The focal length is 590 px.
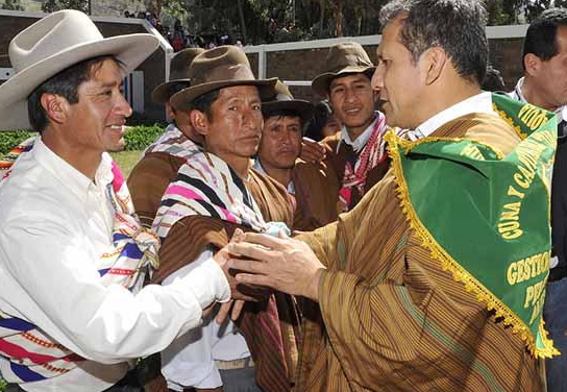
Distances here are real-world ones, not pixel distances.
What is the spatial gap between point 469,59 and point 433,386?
1127 mm

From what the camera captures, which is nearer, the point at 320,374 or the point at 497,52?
the point at 320,374

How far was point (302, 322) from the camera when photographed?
265 cm

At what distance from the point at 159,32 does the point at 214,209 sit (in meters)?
29.6

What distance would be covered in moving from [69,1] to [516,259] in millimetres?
68501

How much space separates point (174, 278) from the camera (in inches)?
92.2

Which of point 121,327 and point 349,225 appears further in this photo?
point 349,225

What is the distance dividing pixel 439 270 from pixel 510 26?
10.3 m

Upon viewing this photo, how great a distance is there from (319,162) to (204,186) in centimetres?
142

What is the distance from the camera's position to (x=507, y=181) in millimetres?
1773

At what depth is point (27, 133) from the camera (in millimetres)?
18475

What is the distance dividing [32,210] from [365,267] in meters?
1.14

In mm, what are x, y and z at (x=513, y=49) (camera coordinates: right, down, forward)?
(4221, -2689, 10739)

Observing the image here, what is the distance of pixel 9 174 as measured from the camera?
7.00 ft

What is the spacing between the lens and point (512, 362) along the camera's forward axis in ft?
6.37

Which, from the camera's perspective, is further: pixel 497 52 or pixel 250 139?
pixel 497 52

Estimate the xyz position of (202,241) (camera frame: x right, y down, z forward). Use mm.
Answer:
(-330, 185, 2402)

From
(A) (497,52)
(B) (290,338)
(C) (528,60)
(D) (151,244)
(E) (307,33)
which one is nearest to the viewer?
(D) (151,244)

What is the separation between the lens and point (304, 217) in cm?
331

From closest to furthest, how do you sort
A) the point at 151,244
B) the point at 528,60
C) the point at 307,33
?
the point at 151,244, the point at 528,60, the point at 307,33

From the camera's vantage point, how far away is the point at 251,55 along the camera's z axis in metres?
21.8

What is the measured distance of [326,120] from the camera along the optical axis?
522 cm

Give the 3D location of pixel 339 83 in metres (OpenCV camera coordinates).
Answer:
(0.40, -0.81, 4.24)
